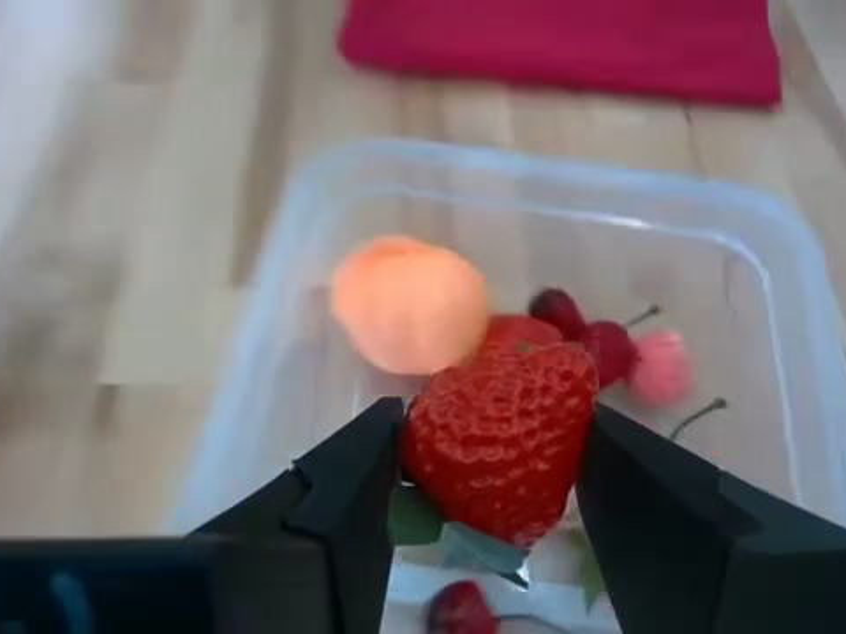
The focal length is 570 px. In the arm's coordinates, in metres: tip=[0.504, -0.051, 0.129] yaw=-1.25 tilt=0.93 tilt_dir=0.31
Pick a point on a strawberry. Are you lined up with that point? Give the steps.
Strawberry: pixel (503, 437)
Where the gripper would land, going straight down: (487, 421)
Error right in the image ≈ 0.000 m
Error up in the image ≈ -0.009 m
Image right, in the arm's axes = (cos(yaw), sin(yaw)) = (cos(-1.25), sin(-1.25)) = (0.315, -0.949)
Image up, in the arm's axes = (-sin(yaw), cos(yaw)) = (0.949, 0.315)
Move = error right * image right + error up * image up = 0.000 * (0.315, -0.949) + (-0.009) * (0.949, 0.315) = (-0.009, -0.003) m
Goal = tip + move = (0.504, -0.051) + (-0.009, -0.003) = (0.495, -0.054) m
Length of the move = sqrt((-0.009)^2 + (-0.003)^2) = 0.009 m
Lined up (within 0.02 m)? 0.009 < 0.02, so yes
